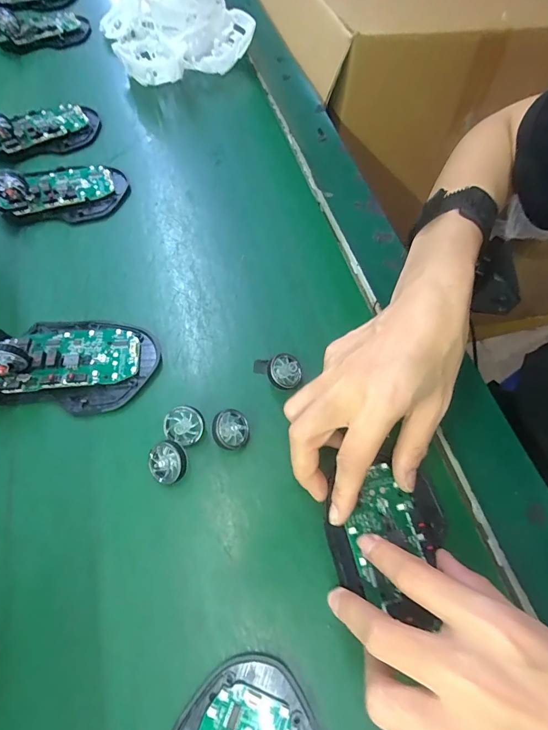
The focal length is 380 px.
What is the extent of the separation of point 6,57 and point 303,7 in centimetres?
42.8

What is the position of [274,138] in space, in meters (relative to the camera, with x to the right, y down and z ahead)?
(0.000, -0.264, 0.447)

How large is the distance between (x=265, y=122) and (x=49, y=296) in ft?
1.065

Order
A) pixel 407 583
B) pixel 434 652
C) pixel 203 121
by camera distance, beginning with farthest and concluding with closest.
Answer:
pixel 203 121 > pixel 407 583 > pixel 434 652

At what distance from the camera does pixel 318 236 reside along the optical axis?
369 mm

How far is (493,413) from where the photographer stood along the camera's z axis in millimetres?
278

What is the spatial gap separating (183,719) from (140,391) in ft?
0.617

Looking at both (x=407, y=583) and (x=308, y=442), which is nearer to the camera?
(x=407, y=583)

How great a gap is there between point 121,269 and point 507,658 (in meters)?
0.359

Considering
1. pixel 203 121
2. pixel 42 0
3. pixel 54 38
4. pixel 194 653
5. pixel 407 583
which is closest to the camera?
pixel 407 583

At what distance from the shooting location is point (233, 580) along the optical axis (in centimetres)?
22.5

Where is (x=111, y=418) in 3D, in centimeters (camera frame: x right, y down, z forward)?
(-11.3, 3.7, 26.4)

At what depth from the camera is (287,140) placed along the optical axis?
44.0 cm

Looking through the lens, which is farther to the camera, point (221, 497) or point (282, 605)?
point (221, 497)

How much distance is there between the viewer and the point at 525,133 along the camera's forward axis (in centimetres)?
28.6

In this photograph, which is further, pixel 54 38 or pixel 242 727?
pixel 54 38

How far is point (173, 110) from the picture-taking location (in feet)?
1.516

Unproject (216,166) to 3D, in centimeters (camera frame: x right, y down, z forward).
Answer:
(-6.1, -21.2, 41.0)

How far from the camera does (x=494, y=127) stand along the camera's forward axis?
313 mm

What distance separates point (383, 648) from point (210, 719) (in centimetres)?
9.6

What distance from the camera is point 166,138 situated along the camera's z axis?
0.433m

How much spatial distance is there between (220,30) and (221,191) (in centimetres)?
29.5

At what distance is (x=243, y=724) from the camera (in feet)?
0.604
